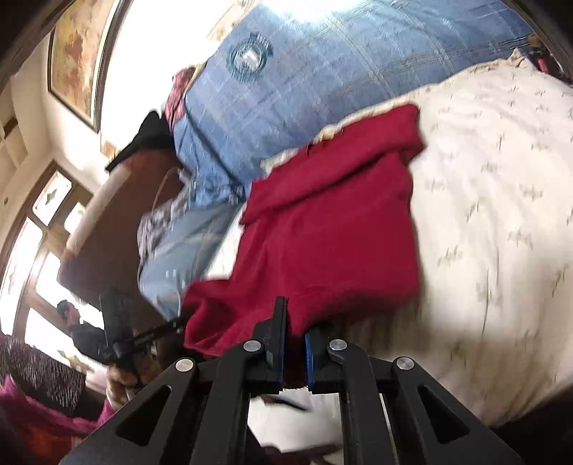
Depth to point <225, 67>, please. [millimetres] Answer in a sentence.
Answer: The z-distance from the camera to point <225, 67> is 467mm.
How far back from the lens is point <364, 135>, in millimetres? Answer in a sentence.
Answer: Looking through the camera, point <364, 135> is about 291mm away.
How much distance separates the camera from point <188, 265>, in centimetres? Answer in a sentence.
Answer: Point <188, 265> lies at roughly 61.1cm from the camera.
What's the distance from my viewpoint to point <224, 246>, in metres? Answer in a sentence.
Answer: Relative to the camera, point <224, 246> sits at a depth of 0.560m.
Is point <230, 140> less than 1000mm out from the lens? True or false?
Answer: True
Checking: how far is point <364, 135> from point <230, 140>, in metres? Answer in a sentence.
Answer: Measured in 3D, the distance from point <364, 135> to point <230, 140> is 0.477m.
